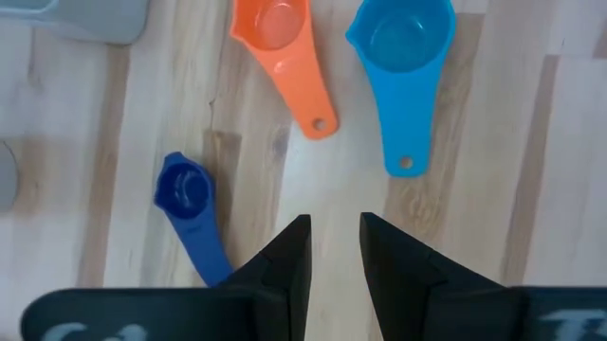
**With the photo rotated by one half turn, is the dark blue measuring cup near (184, 198) to the right or left of the light blue cup near (401, 31)?**
right

**If a tool sits on the right side of the light blue cup near (401, 31) in the camera's view and pushes it sideways, will the light blue cup near (401, 31) move away from the gripper?**
no

